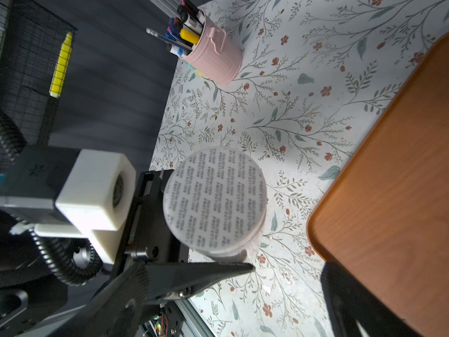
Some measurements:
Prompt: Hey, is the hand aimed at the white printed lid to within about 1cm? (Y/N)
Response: N

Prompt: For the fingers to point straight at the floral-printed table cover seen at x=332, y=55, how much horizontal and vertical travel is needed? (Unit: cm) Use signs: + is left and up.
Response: [-15.2, 10.0]

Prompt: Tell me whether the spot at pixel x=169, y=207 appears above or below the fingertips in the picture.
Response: above

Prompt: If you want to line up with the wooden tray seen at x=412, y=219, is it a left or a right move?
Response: right

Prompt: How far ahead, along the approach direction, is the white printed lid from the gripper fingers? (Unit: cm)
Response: 1.9

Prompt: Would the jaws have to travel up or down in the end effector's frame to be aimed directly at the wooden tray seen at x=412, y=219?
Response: down

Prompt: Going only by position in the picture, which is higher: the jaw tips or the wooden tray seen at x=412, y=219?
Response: the wooden tray seen at x=412, y=219

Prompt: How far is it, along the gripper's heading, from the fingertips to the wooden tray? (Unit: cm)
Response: 10.7

